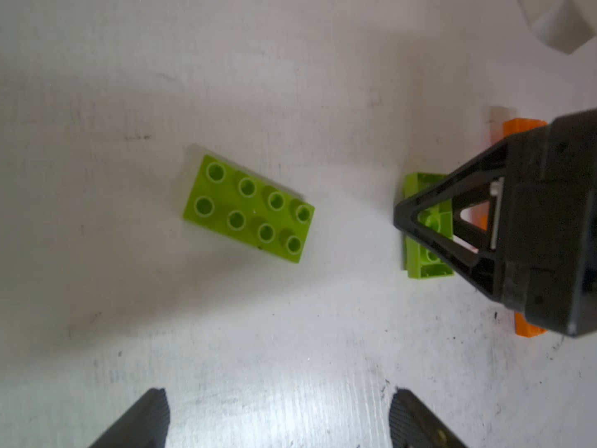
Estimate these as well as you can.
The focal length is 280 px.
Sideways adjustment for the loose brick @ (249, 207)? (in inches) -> Left 0.6 in.
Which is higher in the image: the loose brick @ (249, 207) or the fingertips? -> The loose brick @ (249, 207).
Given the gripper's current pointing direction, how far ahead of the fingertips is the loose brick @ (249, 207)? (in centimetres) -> 7.1 cm.
